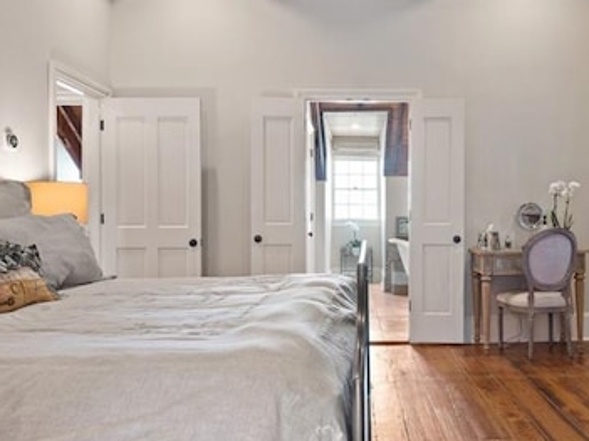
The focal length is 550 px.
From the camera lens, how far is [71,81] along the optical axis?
14.4ft

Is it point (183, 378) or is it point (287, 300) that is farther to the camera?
point (287, 300)

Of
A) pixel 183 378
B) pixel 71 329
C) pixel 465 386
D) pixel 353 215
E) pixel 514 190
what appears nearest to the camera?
pixel 183 378

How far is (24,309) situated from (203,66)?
3.47m

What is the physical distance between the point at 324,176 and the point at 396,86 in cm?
332

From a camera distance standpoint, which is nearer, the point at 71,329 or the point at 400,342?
the point at 71,329

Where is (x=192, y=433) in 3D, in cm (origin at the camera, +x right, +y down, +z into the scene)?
(-20, 43, 114)

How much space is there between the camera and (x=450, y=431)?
2.72m

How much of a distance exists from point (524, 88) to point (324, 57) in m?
1.83

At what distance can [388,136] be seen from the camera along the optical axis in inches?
351

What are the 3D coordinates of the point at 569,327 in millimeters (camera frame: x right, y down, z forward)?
(2147, 838, 4046)

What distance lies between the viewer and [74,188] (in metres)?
3.71

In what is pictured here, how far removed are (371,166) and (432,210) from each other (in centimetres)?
546

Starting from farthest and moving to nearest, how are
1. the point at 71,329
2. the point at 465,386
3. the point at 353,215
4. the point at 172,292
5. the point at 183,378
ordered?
the point at 353,215 > the point at 465,386 > the point at 172,292 > the point at 71,329 > the point at 183,378

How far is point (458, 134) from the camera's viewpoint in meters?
4.63

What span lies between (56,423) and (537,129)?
15.1 ft

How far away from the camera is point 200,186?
4873mm

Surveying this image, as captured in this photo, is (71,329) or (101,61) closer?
(71,329)

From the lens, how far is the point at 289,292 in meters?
2.12

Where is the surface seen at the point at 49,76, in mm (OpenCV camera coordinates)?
(-1700, -1020, 4053)

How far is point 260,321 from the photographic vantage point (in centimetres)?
159

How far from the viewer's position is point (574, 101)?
4652mm

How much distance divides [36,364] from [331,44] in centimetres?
420
